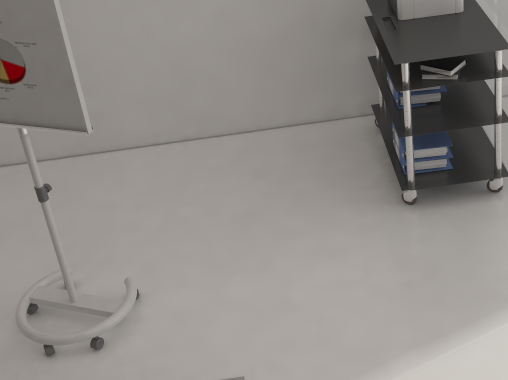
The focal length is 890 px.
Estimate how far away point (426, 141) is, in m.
4.713
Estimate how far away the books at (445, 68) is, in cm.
435.5
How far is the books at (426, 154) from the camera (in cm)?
478.8
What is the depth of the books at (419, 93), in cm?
475.9
